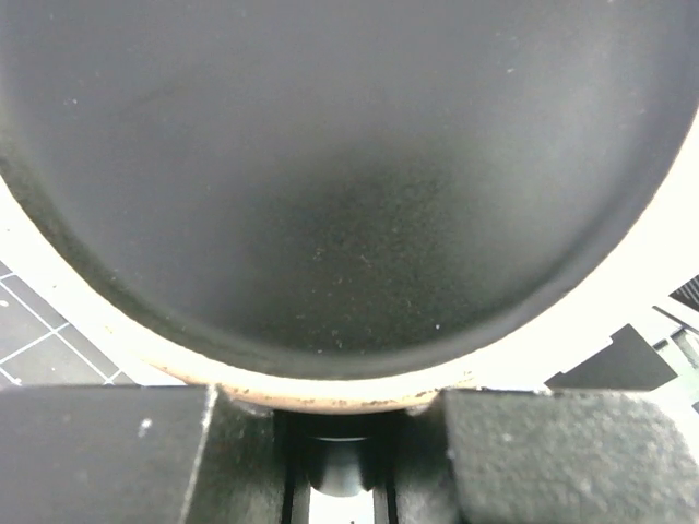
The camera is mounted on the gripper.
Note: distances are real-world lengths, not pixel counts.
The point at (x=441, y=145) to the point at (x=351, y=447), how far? 4.6 centimetres
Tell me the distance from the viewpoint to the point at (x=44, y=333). 61.9 centimetres
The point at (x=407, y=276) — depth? 6.0 centimetres
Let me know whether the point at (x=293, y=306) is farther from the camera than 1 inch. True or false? True
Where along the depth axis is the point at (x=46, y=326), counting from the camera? 62.9 centimetres
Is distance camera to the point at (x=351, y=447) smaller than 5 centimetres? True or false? False
